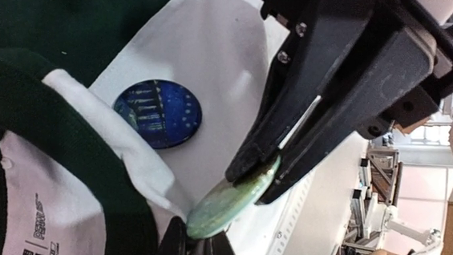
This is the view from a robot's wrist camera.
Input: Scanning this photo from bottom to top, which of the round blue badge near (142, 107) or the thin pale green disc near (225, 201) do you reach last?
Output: the round blue badge
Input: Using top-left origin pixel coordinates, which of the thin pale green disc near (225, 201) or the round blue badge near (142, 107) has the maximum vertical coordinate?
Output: the thin pale green disc
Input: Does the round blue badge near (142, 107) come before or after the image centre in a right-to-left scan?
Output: after
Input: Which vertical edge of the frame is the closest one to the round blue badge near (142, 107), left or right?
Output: left
